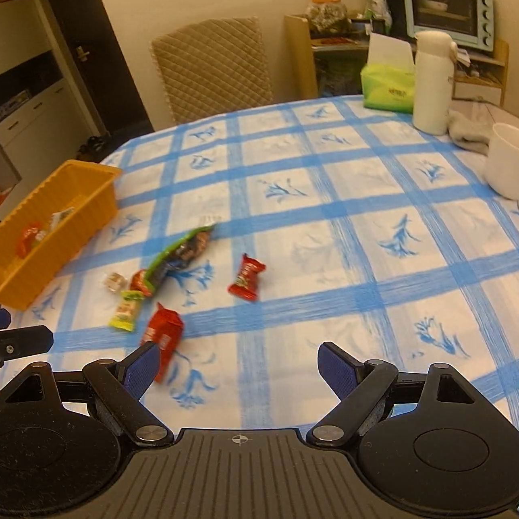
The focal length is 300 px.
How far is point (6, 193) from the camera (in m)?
1.672
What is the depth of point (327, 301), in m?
0.266
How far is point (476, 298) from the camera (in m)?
0.224
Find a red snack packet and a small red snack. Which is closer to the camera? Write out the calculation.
Red snack packet: at (165, 326), depth ≈ 25.1 cm
Small red snack: at (245, 287), depth ≈ 28.3 cm
Depths: 25.1 < 28.3
Closer to the camera: red snack packet
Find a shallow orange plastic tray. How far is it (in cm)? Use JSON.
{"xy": [13, 281], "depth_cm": 30.9}
